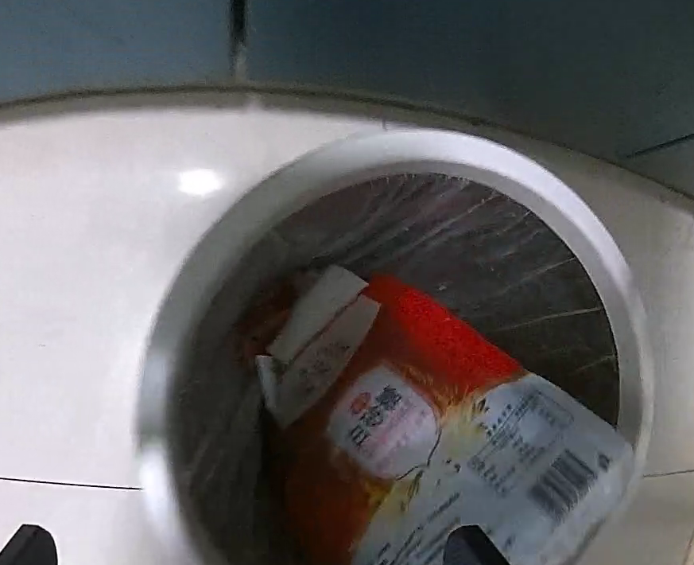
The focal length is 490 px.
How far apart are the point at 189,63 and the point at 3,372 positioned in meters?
0.221

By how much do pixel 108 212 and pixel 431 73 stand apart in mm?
210

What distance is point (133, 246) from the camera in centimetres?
27.4

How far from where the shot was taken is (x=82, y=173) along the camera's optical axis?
0.272 metres

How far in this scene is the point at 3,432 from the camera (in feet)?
0.800

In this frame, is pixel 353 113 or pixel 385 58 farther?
pixel 353 113

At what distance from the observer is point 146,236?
27.6 centimetres

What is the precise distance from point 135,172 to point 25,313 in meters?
0.113

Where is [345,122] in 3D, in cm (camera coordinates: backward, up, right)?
(-31.5, 10.7, 0.3)

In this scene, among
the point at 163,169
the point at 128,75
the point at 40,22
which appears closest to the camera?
the point at 40,22

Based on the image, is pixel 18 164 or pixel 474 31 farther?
pixel 18 164

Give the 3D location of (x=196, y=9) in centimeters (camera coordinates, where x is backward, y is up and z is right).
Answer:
(-20.7, 13.9, -6.4)

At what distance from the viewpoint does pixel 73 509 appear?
24.9cm

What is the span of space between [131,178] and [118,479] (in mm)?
190

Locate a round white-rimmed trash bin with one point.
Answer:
(633,359)

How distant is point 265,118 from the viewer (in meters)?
0.303

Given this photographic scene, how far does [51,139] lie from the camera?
27.0 cm

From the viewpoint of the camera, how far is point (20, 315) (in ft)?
0.833
